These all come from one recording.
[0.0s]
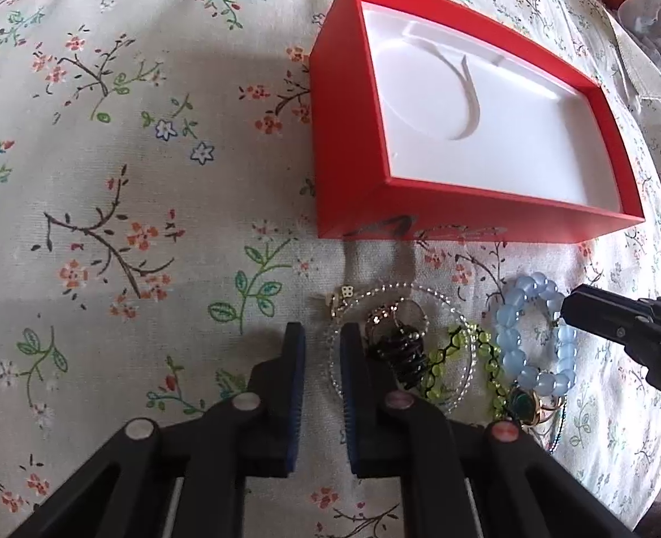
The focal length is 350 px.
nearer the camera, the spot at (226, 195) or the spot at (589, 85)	The spot at (226, 195)
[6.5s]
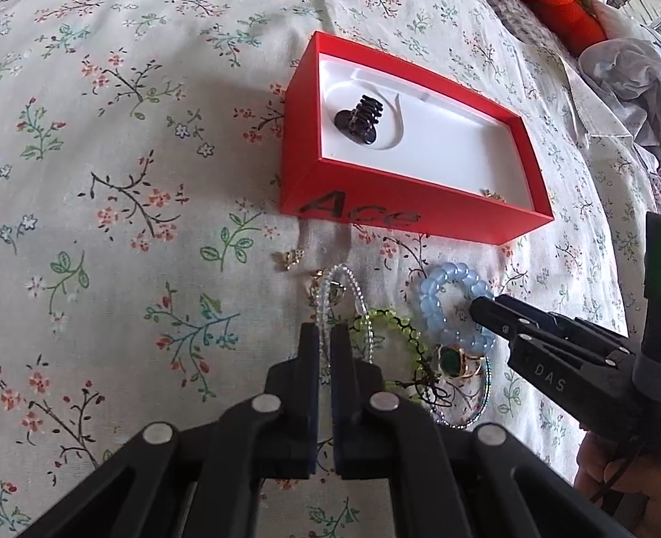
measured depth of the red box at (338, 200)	17 cm
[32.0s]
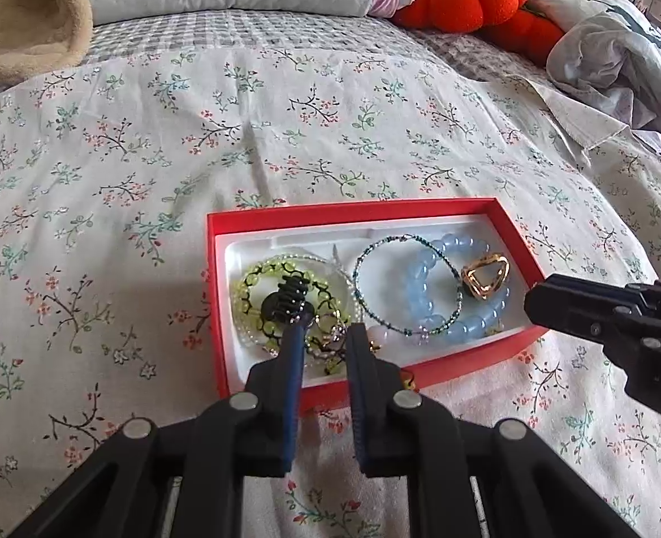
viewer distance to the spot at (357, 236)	19 cm
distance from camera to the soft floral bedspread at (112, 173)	26 cm
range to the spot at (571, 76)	49 cm
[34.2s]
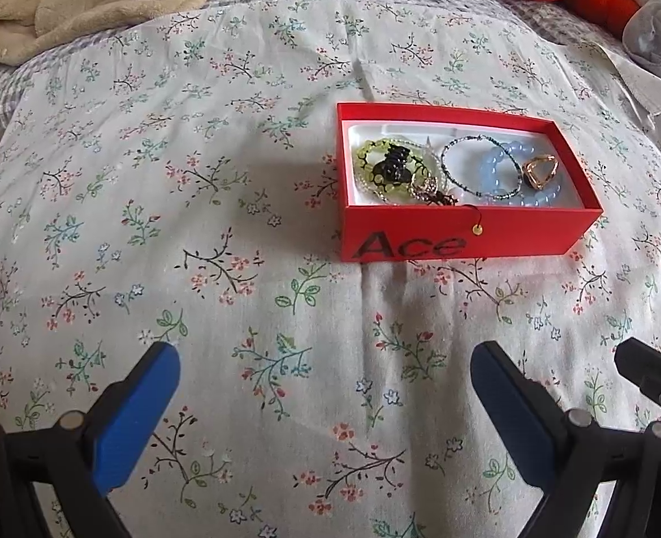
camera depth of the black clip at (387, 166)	20 cm
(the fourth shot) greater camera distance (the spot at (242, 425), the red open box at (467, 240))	The red open box at (467, 240)
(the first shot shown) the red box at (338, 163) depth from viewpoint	11 cm
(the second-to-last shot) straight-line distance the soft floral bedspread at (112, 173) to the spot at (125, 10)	43 cm
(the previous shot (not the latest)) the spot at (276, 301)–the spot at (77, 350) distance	13 cm
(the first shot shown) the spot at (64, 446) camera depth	9 cm
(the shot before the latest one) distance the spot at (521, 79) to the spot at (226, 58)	44 cm
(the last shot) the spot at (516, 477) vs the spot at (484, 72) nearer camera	The spot at (516, 477)
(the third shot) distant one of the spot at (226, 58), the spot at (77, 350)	The spot at (226, 58)
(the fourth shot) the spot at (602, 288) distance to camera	21 cm
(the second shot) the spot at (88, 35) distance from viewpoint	16 cm
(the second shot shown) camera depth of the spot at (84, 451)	11 cm
